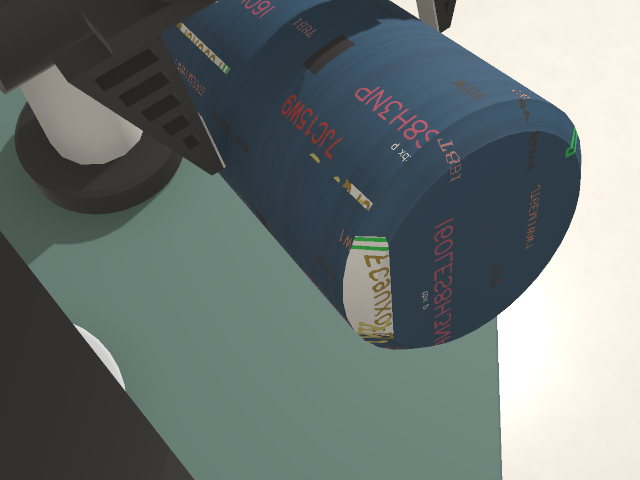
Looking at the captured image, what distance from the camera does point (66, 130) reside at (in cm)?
60.8

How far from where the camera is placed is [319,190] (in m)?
0.210

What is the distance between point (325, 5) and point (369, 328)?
0.098 m

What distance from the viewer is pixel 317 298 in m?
0.634

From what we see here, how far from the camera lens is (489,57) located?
6.209 ft

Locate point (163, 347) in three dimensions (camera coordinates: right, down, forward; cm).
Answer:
(-12.0, 8.3, 61.6)

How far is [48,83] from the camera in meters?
0.557

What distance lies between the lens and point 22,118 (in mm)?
671

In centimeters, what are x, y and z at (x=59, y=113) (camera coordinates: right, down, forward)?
(-19.1, -9.3, 58.8)

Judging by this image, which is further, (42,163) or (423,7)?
(42,163)

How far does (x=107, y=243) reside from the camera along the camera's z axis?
0.657m

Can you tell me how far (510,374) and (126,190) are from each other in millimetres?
1082

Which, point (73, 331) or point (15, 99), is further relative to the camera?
point (15, 99)

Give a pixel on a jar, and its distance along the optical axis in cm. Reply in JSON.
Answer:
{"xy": [383, 159], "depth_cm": 19.7}

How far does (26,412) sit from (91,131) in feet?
1.439

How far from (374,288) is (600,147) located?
1.699 metres

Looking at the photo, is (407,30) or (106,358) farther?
(106,358)

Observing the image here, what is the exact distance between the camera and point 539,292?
162.0cm
